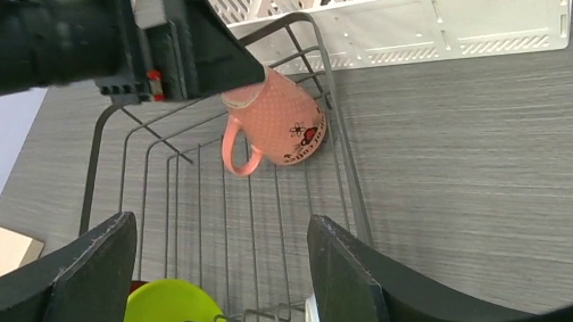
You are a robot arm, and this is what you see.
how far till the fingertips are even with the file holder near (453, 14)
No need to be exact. Something like 23 centimetres.
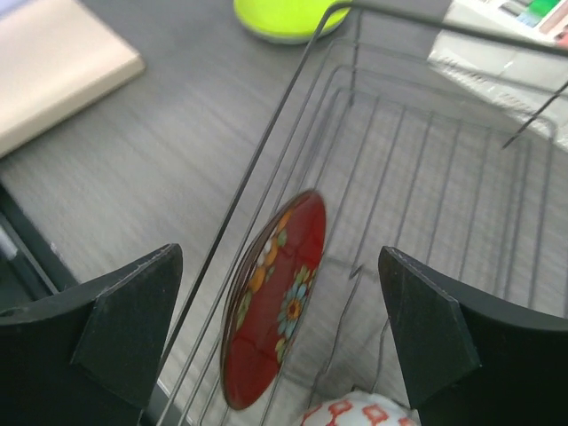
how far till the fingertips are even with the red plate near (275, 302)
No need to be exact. Something like 3 centimetres.
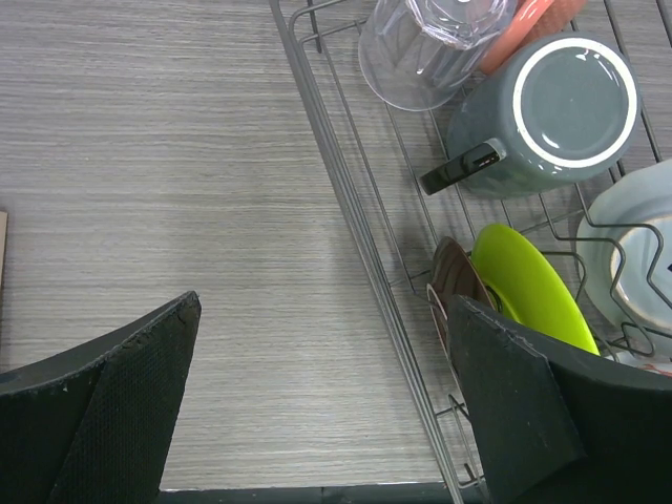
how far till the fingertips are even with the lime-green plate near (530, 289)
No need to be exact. Something like 4 centimetres.
